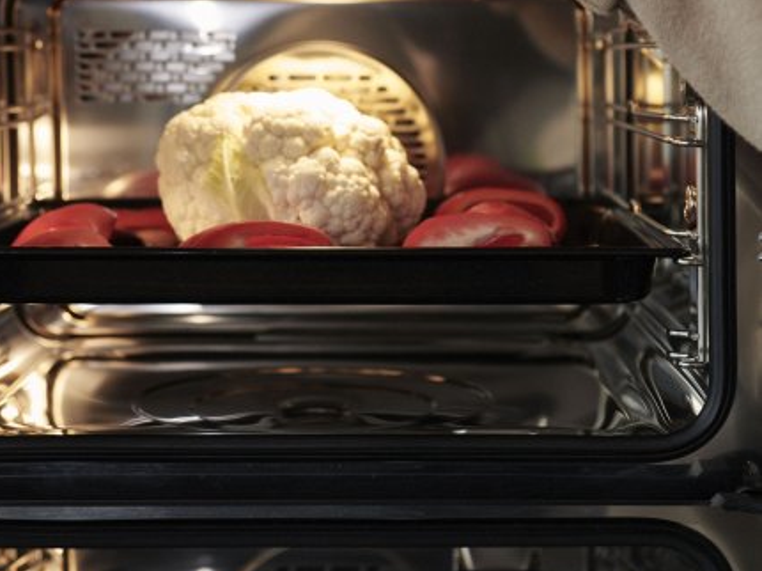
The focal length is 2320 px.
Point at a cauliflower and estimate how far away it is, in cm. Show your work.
Pixel: (287, 167)
Edge pixels: (156, 153), (422, 185)
Apparent size = √((422 - 156)² + (185 - 153)²) = 268 px
Real size ≈ 17.6 cm
Distance from the camera = focal length × real size / apparent size = 2320 × 17.6 / 268 = 152.4 cm
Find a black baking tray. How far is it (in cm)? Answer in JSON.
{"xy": [321, 273], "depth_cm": 136.1}
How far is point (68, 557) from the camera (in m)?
1.225
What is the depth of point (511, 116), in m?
1.634
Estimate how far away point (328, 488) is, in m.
1.285
